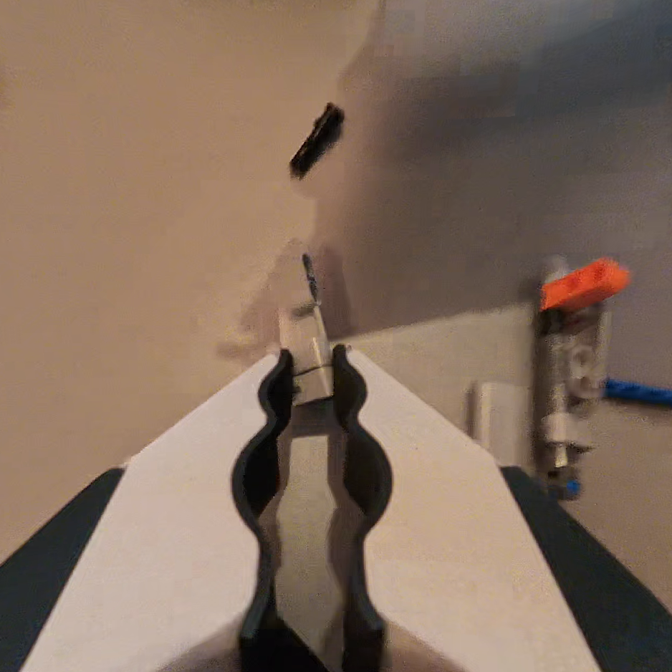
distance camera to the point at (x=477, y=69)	8.4 inches.
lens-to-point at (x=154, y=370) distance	6.7 inches.
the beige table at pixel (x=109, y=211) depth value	7.4 inches.
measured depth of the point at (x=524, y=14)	8.8 inches.
